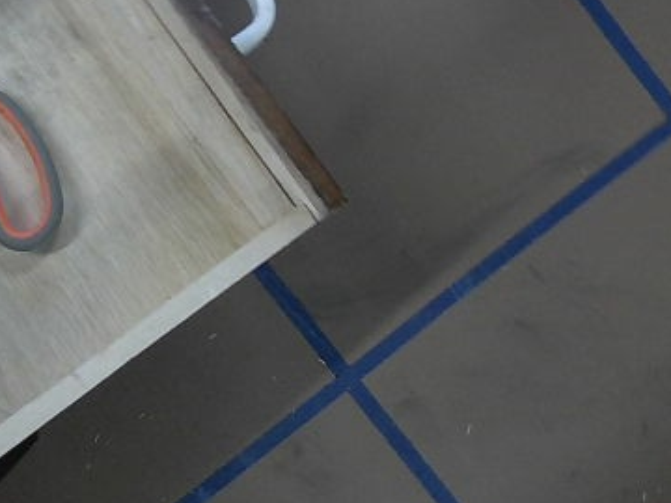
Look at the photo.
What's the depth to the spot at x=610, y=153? 0.494 m
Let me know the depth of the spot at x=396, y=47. 0.481 m
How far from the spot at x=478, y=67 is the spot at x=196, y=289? 0.237 m
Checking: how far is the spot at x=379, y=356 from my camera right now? 0.488 m
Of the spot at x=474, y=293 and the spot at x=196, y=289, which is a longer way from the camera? The spot at x=474, y=293
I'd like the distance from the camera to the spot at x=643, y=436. 0.504 m
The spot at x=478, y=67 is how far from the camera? 0.485 m
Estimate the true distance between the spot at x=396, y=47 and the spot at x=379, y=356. 0.173 m
